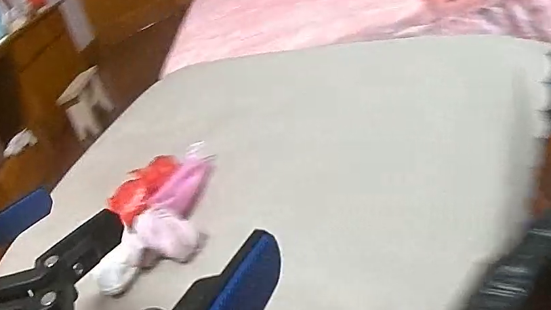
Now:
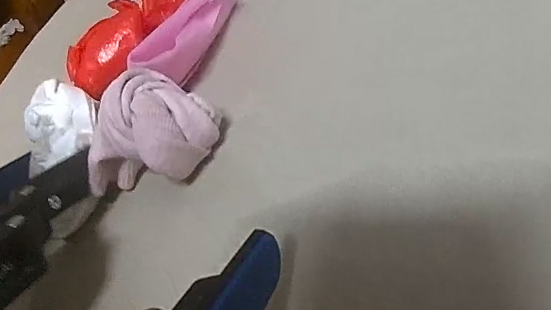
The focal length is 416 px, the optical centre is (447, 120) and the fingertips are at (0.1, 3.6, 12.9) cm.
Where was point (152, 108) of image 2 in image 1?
[164, 227]
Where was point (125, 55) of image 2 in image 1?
[143, 206]
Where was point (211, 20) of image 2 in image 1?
[196, 178]
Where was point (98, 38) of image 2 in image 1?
[124, 194]
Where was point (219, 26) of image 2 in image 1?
[201, 182]
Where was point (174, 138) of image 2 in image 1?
[176, 241]
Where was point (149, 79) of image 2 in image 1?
[158, 213]
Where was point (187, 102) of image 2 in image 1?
[182, 224]
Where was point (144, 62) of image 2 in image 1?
[155, 205]
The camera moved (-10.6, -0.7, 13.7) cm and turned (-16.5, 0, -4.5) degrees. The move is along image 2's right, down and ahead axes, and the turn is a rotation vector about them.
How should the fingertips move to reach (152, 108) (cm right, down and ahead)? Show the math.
In image 1: (164, 227)
Lens distortion: too large to triangulate
Estimated depth ≈ 12.4 cm
Right of the camera ≈ -10.8 cm
Down from the camera ≈ -0.5 cm
From the fingertips = (right, down, depth) - fingertips = (-10.8, -0.5, 12.4) - (0.1, 3.6, 12.9) = (-10.9, -4.1, -0.5) cm
Between the fingers? no
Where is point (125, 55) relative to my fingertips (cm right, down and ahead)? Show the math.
In image 1: (143, 206)
Lens distortion: too large to triangulate
Estimated depth ≈ 14.7 cm
Right of the camera ≈ -14.9 cm
Down from the camera ≈ -3.0 cm
From the fingertips = (right, down, depth) - fingertips = (-14.9, -3.0, 14.7) - (0.1, 3.6, 12.9) = (-15.0, -6.6, 1.8) cm
Between the fingers? no
